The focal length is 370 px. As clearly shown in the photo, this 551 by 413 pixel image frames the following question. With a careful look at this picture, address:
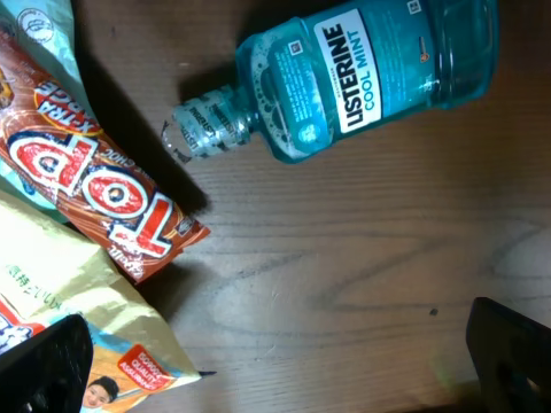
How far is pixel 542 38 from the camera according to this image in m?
0.24

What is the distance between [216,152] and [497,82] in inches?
7.66

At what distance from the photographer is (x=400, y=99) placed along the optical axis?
201 millimetres

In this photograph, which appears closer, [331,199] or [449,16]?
[449,16]

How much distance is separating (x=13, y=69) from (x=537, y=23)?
0.973 ft

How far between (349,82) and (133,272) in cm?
15.5

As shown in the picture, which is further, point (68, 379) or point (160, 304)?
point (160, 304)

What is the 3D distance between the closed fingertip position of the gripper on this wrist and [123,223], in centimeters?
12.7

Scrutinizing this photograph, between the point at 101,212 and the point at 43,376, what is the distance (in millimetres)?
127

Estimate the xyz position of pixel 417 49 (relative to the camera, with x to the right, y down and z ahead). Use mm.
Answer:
(72, -80, 190)

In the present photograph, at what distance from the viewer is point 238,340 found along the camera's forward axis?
0.29m

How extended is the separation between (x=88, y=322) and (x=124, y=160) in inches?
3.93

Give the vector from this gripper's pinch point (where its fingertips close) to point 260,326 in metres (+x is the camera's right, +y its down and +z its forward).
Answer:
(-0.010, 0.058, 0.193)

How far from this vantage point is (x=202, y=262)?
0.26m

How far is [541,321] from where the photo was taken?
14.02 inches

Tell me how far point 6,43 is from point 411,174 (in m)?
0.24

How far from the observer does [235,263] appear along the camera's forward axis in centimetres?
26.1

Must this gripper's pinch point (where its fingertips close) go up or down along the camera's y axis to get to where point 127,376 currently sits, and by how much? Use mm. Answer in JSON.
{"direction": "down", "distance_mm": 61}

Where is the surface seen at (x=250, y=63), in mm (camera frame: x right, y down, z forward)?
(-12, -70, 180)

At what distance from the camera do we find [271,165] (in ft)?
0.78

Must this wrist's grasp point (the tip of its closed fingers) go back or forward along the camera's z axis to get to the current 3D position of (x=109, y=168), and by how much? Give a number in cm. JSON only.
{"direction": "forward", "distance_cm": 8.5}

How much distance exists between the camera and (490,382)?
0.09m

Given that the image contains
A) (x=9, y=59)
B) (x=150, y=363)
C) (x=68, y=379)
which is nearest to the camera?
(x=68, y=379)

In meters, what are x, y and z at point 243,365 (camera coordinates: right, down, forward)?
(-0.025, 0.128, 0.300)

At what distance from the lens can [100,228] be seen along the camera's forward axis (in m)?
0.19

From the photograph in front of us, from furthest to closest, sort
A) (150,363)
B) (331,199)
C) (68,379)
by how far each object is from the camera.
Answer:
(331,199) → (150,363) → (68,379)

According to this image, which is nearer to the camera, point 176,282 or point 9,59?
point 9,59
